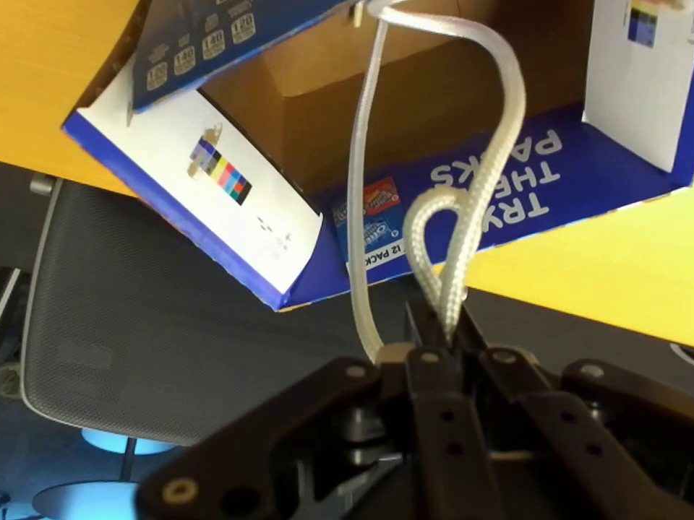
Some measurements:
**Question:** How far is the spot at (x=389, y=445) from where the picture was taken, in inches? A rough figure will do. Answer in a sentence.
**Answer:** Relative to the camera, the spot at (x=389, y=445) sits at a depth of 5 inches.

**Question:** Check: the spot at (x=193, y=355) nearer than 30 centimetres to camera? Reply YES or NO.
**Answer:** NO

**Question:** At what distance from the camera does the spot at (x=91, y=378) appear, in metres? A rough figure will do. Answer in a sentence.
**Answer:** From the viewpoint of this photo, the spot at (x=91, y=378) is 0.54 metres away.

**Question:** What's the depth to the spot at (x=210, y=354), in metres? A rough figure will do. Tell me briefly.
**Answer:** The spot at (x=210, y=354) is at a depth of 0.62 metres.

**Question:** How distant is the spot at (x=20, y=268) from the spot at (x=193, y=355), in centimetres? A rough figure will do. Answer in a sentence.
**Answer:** A straight line from the spot at (x=193, y=355) to the spot at (x=20, y=268) would be 193 centimetres long.

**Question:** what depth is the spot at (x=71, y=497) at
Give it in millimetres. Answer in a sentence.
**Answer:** In this image, the depth of the spot at (x=71, y=497) is roughly 2820 millimetres.

